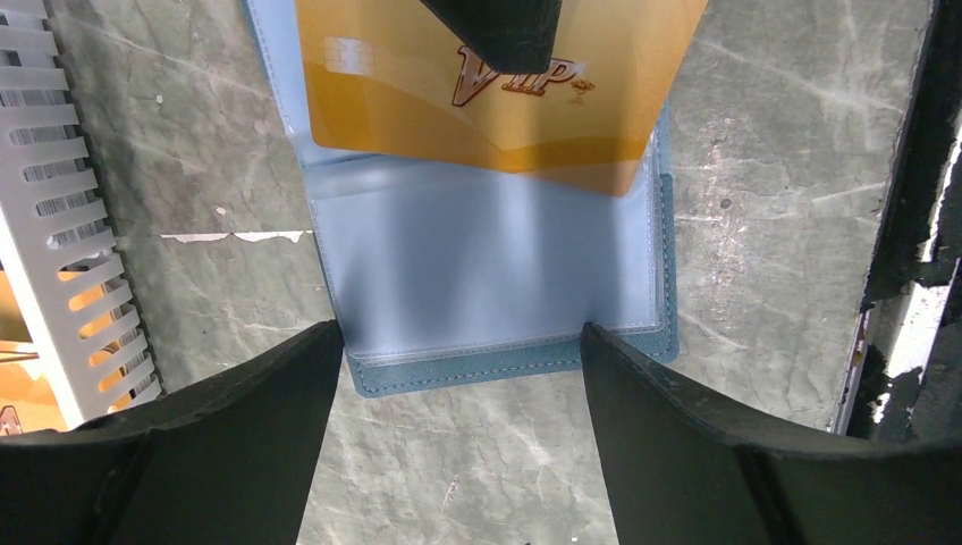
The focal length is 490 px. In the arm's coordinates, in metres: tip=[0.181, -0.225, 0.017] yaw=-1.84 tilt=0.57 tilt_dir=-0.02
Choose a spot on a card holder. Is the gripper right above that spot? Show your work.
Card holder: pixel (479, 258)
Spot straight below the gripper: (460, 332)
Error right in the image ≈ 0.006 m
Error up in the image ≈ 0.023 m
Image right, in the arm's axes = (cos(yaw), sin(yaw)) = (cos(-1.84), sin(-1.84)) = (-0.266, -0.964)
Image up, in the arm's axes = (-sin(yaw), cos(yaw)) = (0.964, -0.266)
Move = error right · image right + error up · image up = 0.006 · (-0.266, -0.964) + 0.023 · (0.964, -0.266) = (0.021, -0.012) m
Target = tip + move = (0.181, -0.225) + (0.021, -0.012) = (0.202, -0.237) m
Length of the move = √(0.021² + (-0.012)²) = 0.024 m
Lined up (within 0.02 m)? 0.024 ≥ 0.02, so no
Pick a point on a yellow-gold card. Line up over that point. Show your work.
Yellow-gold card: pixel (408, 99)
Spot straight below the gripper: (460, 332)
Error right in the image ≈ -0.009 m
Error up in the image ≈ 0.067 m
Image right, in the arm's axes = (cos(yaw), sin(yaw)) = (cos(-1.84), sin(-1.84)) = (-0.266, -0.964)
Image up, in the arm's axes = (-sin(yaw), cos(yaw)) = (0.964, -0.266)
Move = error right · image right + error up · image up = -0.009 · (-0.266, -0.964) + 0.067 · (0.964, -0.266) = (0.067, -0.009) m
Target = tip + move = (0.181, -0.225) + (0.067, -0.009) = (0.248, -0.234) m
Length of the move = √(0.067² + (-0.009)²) = 0.068 m
Lined up before the move (within 0.02 m)? 0.068 ≥ 0.02, so no
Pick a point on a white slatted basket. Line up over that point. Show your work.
White slatted basket: pixel (55, 233)
Spot straight below the gripper: (460, 332)
Error right in the image ≈ -0.114 m
Error up in the image ≈ 0.030 m
Image right, in the arm's axes = (cos(yaw), sin(yaw)) = (cos(-1.84), sin(-1.84)) = (-0.266, -0.964)
Image up, in the arm's axes = (-sin(yaw), cos(yaw)) = (0.964, -0.266)
Move = error right · image right + error up · image up = -0.114 · (-0.266, -0.964) + 0.030 · (0.964, -0.266) = (0.059, 0.102) m
Target = tip + move = (0.181, -0.225) + (0.059, 0.102) = (0.240, -0.123) m
Length of the move = √(0.059² + 0.102²) = 0.118 m
Lined up before the move (within 0.02 m)? 0.118 ≥ 0.02, so no
